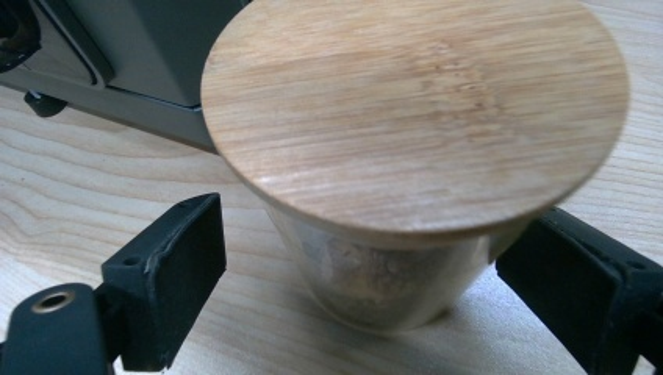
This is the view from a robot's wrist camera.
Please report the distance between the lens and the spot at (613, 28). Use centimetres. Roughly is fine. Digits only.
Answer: 18
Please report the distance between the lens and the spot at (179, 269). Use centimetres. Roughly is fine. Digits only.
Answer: 7
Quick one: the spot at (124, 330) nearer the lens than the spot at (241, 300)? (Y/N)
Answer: Y.
